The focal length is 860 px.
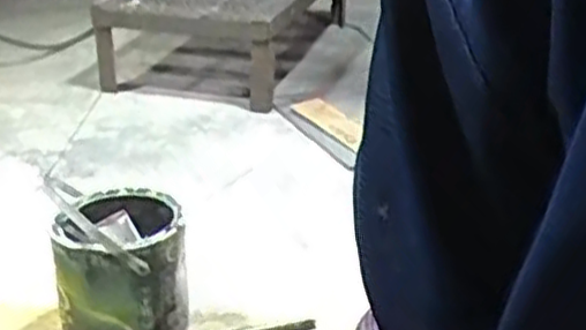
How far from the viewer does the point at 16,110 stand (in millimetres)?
1503

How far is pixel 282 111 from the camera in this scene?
1675 mm

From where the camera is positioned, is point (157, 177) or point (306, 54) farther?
point (306, 54)

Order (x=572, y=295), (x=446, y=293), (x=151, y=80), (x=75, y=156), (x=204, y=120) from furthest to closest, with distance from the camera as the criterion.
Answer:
(x=151, y=80)
(x=204, y=120)
(x=75, y=156)
(x=446, y=293)
(x=572, y=295)

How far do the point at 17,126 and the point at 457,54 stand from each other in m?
1.36

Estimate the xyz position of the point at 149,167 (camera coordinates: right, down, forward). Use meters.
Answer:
(-0.253, 0.005, 1.502)

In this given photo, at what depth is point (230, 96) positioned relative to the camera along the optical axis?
1.64 metres

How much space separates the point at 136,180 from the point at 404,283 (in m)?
1.26

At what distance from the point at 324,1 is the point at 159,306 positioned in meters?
1.20

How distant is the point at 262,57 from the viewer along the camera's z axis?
163.8 cm

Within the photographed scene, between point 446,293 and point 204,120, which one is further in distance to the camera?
point 204,120

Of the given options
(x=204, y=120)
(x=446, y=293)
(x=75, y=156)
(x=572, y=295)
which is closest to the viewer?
(x=572, y=295)

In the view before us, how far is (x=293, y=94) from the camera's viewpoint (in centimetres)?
176.8

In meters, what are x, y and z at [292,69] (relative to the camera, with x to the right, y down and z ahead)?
(-0.001, -0.202, 1.816)

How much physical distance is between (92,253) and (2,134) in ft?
2.00

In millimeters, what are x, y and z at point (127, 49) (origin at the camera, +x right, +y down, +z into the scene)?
(-341, -239, 1756)

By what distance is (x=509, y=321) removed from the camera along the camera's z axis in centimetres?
21.1

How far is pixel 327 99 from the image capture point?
158.9 cm

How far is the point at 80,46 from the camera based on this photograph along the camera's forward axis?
1.67m

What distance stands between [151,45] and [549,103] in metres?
1.66

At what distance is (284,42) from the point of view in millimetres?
1844

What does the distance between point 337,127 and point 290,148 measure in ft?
0.46

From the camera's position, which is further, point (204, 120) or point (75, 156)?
point (204, 120)
